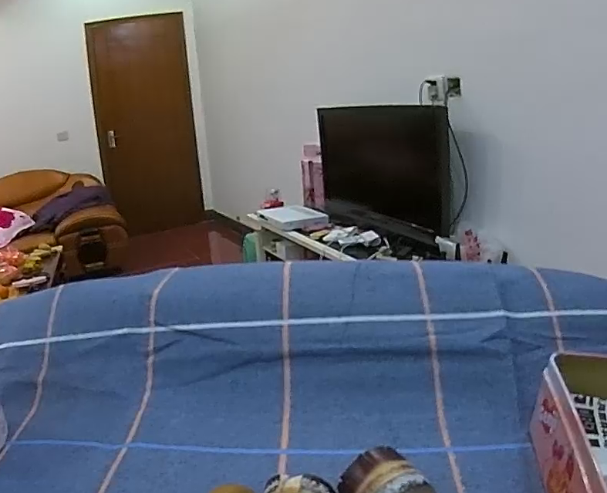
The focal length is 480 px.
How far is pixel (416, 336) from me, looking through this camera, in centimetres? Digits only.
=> 28.0
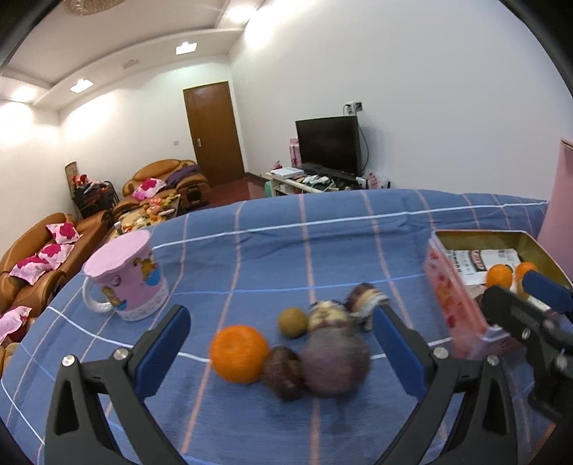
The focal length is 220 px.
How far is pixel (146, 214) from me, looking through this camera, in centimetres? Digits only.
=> 165.0
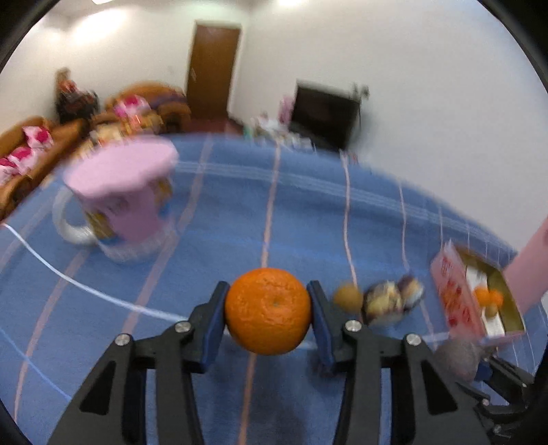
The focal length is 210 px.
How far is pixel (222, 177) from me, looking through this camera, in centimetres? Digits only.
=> 23.5
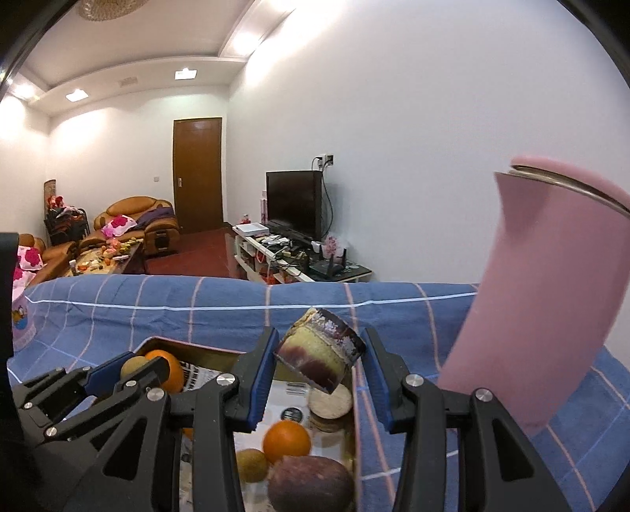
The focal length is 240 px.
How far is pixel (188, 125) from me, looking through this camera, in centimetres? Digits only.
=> 320.0
